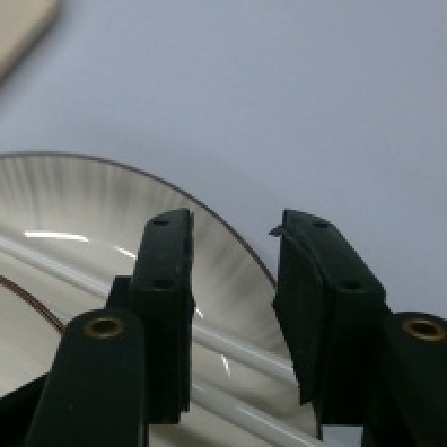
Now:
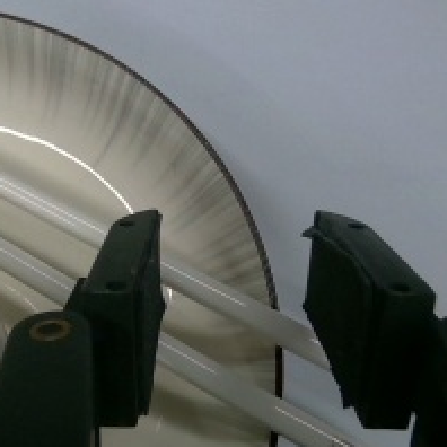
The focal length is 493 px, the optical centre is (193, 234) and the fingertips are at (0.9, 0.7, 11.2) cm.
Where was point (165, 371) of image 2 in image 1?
[227, 423]
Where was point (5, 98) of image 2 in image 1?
[82, 215]
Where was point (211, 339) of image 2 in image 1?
[261, 399]
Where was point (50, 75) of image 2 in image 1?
[117, 197]
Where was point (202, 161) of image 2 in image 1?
[241, 257]
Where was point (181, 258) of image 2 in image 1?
[230, 333]
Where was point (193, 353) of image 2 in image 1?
[248, 407]
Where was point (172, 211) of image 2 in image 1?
[218, 297]
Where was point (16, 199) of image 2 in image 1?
[84, 285]
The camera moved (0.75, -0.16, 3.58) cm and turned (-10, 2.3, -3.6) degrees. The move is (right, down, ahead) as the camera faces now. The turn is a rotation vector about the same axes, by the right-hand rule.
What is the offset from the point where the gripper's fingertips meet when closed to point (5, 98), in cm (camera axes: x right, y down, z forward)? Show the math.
Same point in image 1: (82, 215)
Lens distortion: small
Corrected for the turn = (82, 215) rotated by (10, -2.3, 3.6) degrees = (62, 119)
Disparity in x = 62 - 5 = 57 px
Pixels from centre = 62 - 193 = -131 px
Depth = (focal length * move right - pixels from centre * move ahead) / disparity = (493 * 0.75 - (-131) * 3.58) / 57 = (369.75 - (-468.98)) / 57 = 838.73 / 57 = 14.7 cm
Right of the camera = (x - centre x) * depth / focal length = (5 - 193) * 14.7 / 493 = -5.6 cm
Down from the camera = (y - centre y) * depth / focal length = (98 - 234) * 14.7 / 493 = -4.1 cm
Offset = (right, down, depth) - fingertips = (-5.6, -4.1, 14.7) - (0.9, 0.7, 11.2) = (-6.5, -4.8, 3.5) cm
Would closing now pinch that exact spot? no
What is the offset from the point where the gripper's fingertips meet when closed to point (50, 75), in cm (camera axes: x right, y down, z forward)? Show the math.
Same point in image 1: (117, 197)
Lens distortion: small
Corrected for the turn = (117, 197) rotated by (10, -2.3, 3.6) degrees = (99, 102)
Disparity in x = 99 - 50 = 49 px
Pixels from centre = 99 - 193 = -94 px
Depth = (focal length * move right - pixels from centre * move ahead) / disparity = (493 * 0.75 - (-94) * 3.58) / 49 = (369.75 - (-336.52)) / 49 = 706.27 / 49 = 14.4 cm
Right of the camera = (x - centre x) * depth / focal length = (50 - 193) * 14.4 / 493 = -4.2 cm
Down from the camera = (y - centre y) * depth / focal length = (75 - 234) * 14.4 / 493 = -4.6 cm
Offset = (right, down, depth) - fingertips = (-4.2, -4.6, 14.4) - (0.9, 0.7, 11.2) = (-5.1, -5.3, 3.2) cm
Would closing now pinch that exact spot? no
